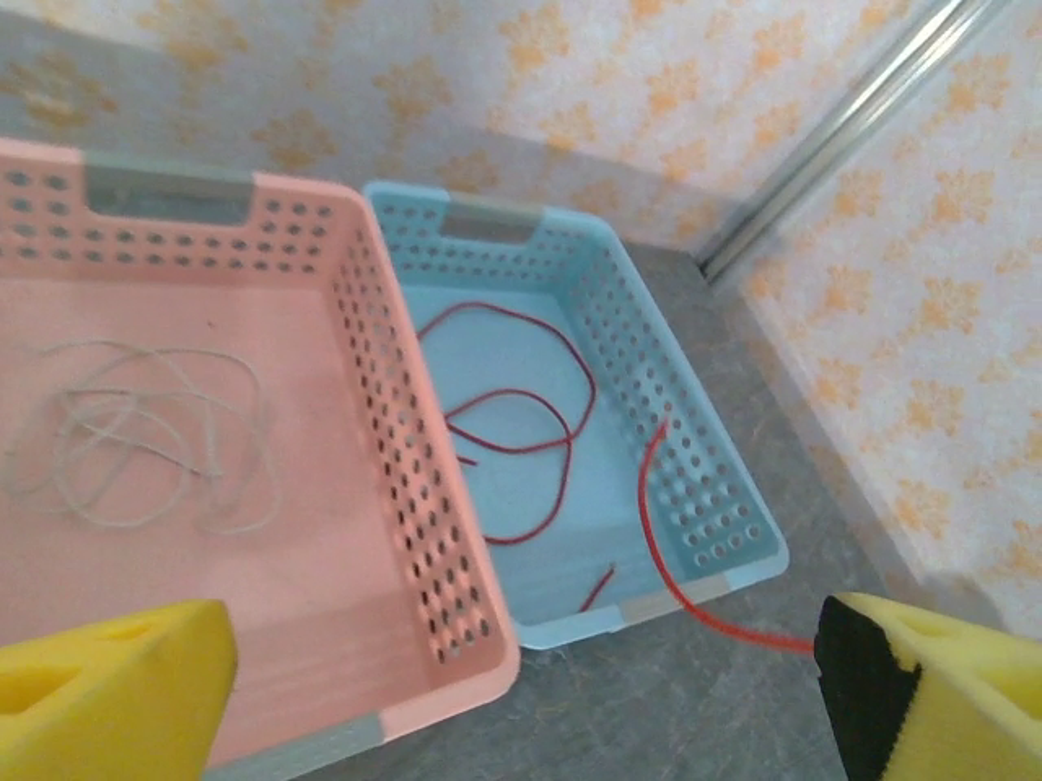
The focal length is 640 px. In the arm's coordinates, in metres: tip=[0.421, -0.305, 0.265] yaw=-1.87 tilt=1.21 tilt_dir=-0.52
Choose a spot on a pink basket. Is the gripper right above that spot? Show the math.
Pink basket: at (375, 633)
Going straight down, the gripper lands: below the image
Error right in the image ≈ 0.049 m
Error up in the image ≈ 0.081 m
Image right, in the arm's axes = (cos(yaw), sin(yaw)) = (cos(-1.87), sin(-1.87)) = (-0.295, -0.956)
Image up, in the arm's axes = (-sin(yaw), cos(yaw)) = (0.956, -0.295)
Move = error right × image right + error up × image up = 0.049 × (-0.295, -0.956) + 0.081 × (0.956, -0.295) = (0.063, -0.071) m
Goal = tip + move = (0.421, -0.305) + (0.063, -0.071) = (0.484, -0.376) m
Distance to move = √(0.063² + (-0.071)²) = 0.095 m
Lined up (within 0.02 m)? 0.095 ≥ 0.02, so no
